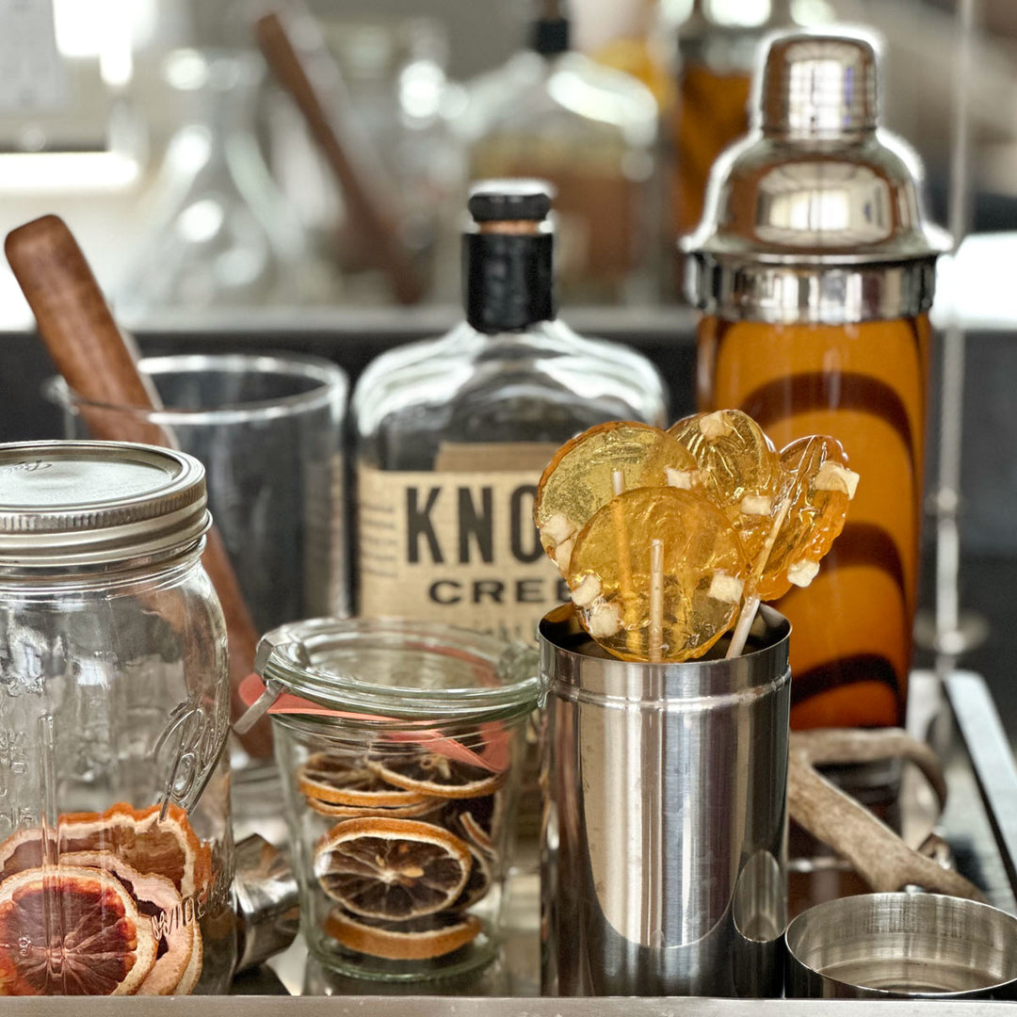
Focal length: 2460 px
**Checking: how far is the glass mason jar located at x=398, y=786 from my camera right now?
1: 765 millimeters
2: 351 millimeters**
1

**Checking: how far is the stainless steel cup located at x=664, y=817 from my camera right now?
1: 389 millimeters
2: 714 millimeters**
2

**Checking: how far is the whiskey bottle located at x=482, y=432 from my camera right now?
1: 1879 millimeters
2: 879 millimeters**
2

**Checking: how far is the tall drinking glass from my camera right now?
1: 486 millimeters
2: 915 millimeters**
2

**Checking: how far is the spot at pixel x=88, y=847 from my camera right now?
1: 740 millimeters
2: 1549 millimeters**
1

